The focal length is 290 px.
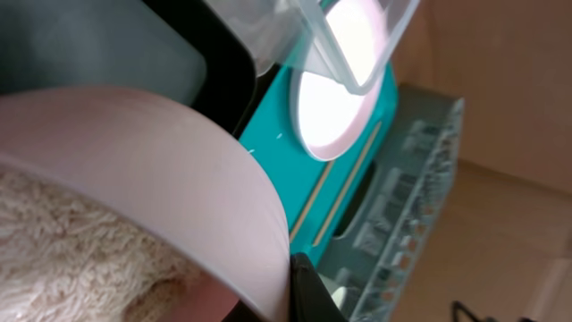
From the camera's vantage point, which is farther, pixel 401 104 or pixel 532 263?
pixel 532 263

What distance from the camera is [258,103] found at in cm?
25.9

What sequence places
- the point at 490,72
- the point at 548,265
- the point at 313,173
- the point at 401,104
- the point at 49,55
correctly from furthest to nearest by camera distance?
the point at 548,265
the point at 490,72
the point at 401,104
the point at 313,173
the point at 49,55

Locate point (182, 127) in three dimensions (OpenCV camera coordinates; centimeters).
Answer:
(-2.7, -0.9, 7.6)

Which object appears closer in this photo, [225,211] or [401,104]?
[225,211]

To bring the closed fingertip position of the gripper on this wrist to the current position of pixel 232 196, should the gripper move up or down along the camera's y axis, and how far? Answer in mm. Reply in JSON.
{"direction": "up", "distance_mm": 25}

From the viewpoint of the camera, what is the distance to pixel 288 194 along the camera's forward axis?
0.351m

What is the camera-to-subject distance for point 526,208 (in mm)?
957

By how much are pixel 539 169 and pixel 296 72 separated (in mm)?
886

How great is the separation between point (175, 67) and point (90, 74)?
50 mm

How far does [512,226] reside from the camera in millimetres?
959

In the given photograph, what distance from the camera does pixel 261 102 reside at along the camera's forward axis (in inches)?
10.21

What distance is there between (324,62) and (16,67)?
14.5 centimetres

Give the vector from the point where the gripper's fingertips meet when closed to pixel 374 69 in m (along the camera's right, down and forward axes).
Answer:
(0.058, -0.094, 0.093)

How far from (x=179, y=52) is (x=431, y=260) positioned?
1.107m

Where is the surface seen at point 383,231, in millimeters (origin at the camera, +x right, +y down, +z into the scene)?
(157, 113, 473)

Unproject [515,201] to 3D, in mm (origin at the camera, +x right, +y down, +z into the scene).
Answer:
(773, 134, 976)

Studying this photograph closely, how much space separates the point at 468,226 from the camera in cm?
101.1

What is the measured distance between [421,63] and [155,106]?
0.625 metres

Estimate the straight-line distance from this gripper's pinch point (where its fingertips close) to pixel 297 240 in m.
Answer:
0.328

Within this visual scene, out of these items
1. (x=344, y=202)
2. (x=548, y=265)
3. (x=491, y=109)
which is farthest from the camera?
(x=548, y=265)

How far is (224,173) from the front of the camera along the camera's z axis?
0.247 feet

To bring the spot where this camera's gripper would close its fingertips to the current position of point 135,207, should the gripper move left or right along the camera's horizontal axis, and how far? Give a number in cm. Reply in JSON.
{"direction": "left", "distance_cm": 2.7}

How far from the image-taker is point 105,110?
0.068 metres

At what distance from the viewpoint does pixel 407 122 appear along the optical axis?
1.670 ft

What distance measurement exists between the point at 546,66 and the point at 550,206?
66.3 centimetres

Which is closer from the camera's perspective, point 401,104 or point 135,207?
point 135,207
